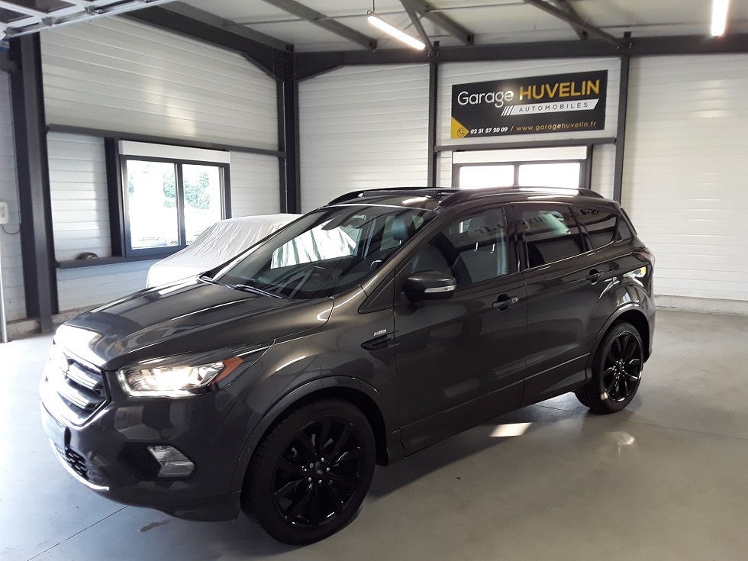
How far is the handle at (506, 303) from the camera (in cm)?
339.5
